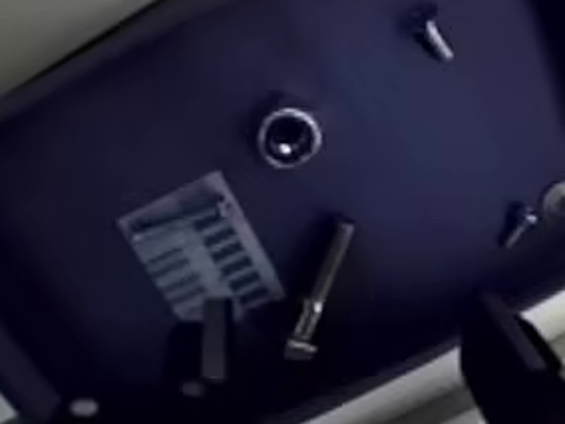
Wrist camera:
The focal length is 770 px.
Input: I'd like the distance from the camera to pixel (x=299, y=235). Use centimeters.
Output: About 24.0cm.
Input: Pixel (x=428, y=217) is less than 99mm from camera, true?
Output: no
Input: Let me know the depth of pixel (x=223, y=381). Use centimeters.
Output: I'd say 13.6cm.
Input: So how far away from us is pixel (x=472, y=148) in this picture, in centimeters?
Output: Pixel (x=472, y=148) sits about 23.3cm away.
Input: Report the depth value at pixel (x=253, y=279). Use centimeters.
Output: Pixel (x=253, y=279) sits about 24.6cm away.
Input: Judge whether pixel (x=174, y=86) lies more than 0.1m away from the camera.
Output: yes
